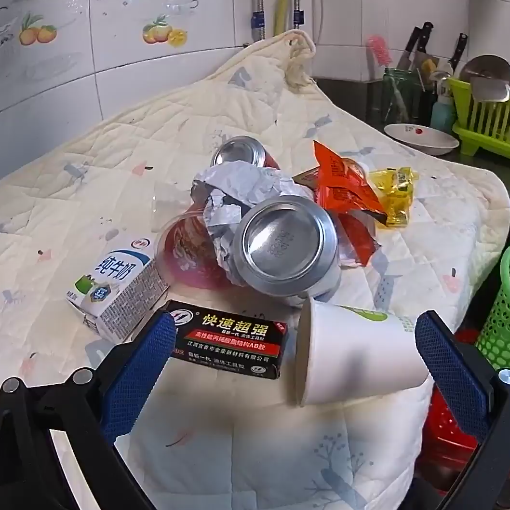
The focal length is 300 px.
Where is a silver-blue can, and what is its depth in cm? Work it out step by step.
Location: (286, 246)
Edge pixels: (231, 247), (338, 247)
Size in the image = 338 - 231 = 107 px
Actual size ≈ 6.5 cm
Depth = focal length × actual size / size in the image = 300 × 6.5 / 107 = 18.2 cm
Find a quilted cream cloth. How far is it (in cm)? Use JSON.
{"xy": [207, 444], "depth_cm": 15.8}
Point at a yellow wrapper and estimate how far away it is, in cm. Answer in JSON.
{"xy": [397, 191], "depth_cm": 34.4}
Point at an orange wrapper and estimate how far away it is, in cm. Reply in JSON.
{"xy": [344, 186], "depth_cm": 27.0}
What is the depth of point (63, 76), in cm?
30.5
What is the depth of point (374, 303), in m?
0.266
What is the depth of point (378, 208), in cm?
29.9
